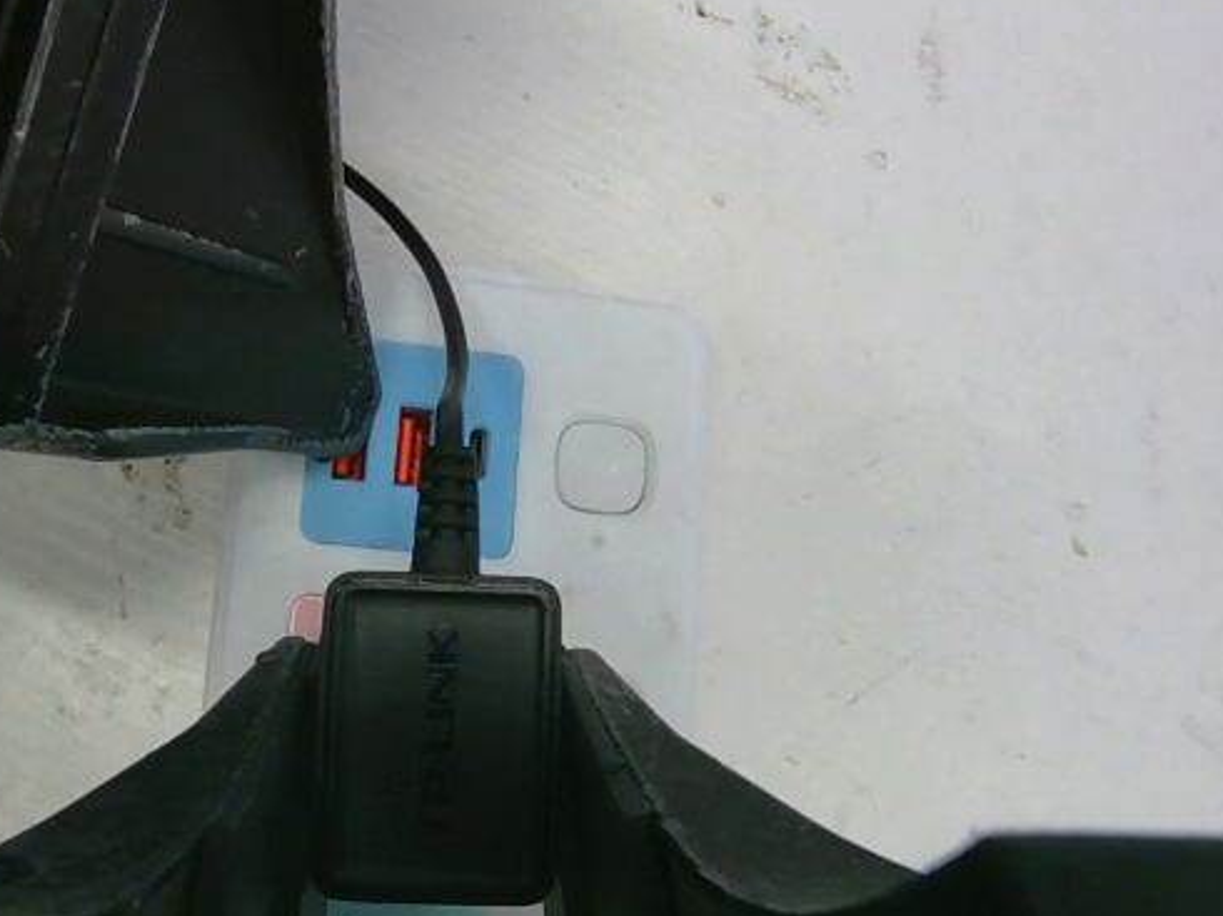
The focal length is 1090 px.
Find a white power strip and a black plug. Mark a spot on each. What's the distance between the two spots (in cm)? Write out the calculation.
White power strip: pixel (612, 355), depth: about 18.3 cm
Black plug: pixel (435, 817), depth: about 11.1 cm
Offset in the image plane: about 6.5 cm
Depth offset = 18.3 - 11.1 = 7.2 cm
Straight-line distance = sqrt(offset in the image plane^2 + depth offset^2) = sqrt(6.5^2 + 7.2^2) = 9.7 cm
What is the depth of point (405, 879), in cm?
11.1
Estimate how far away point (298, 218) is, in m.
0.137
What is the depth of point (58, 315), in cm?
9.9
